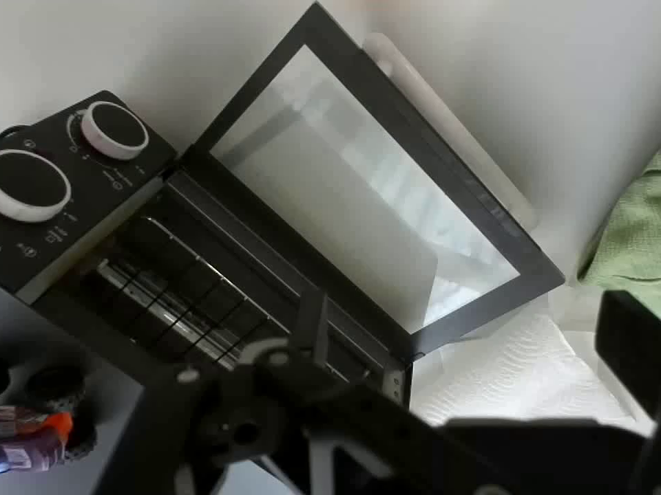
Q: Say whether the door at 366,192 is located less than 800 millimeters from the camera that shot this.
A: Yes.
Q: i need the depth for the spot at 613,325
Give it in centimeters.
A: Around 14.4 centimeters.
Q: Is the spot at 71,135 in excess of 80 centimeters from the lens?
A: No.
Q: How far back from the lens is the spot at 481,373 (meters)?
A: Around 0.471 meters.
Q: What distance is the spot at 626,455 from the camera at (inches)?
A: Around 3.3 inches.
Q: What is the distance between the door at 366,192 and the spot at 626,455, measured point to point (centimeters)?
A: Around 36.7 centimeters.
